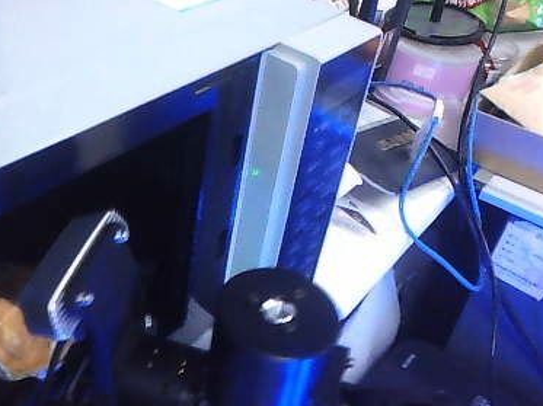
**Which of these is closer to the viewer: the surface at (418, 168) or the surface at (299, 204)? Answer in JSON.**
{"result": "surface at (299, 204)"}

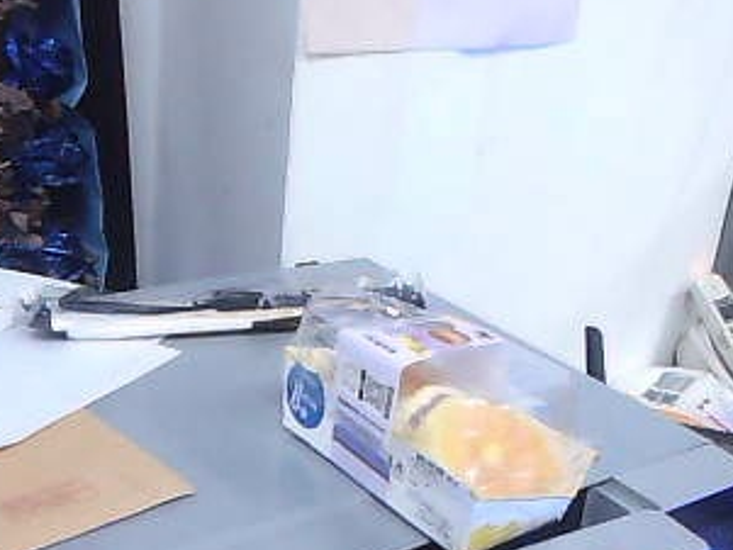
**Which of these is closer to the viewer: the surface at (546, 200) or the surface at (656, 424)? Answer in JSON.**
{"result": "surface at (656, 424)"}

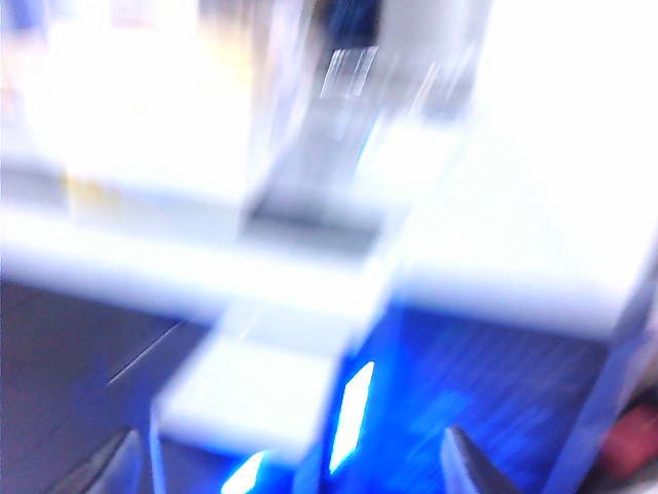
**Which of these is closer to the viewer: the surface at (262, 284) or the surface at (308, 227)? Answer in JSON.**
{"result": "surface at (262, 284)"}

